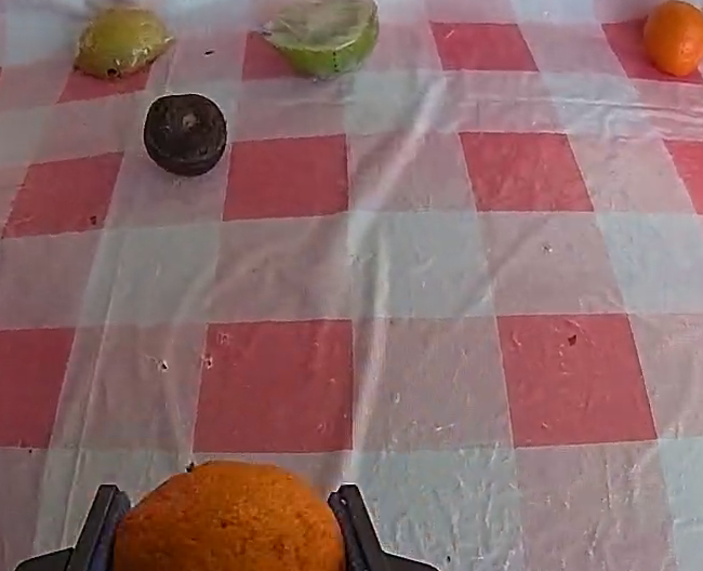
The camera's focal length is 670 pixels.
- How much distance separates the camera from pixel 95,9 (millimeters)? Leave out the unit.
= 401
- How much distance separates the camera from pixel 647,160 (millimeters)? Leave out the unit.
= 314
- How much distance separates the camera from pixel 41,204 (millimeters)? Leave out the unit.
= 308
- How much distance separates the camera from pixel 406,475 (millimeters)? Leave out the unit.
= 218
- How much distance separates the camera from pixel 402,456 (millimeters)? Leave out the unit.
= 223
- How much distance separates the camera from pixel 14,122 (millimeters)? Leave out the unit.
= 356
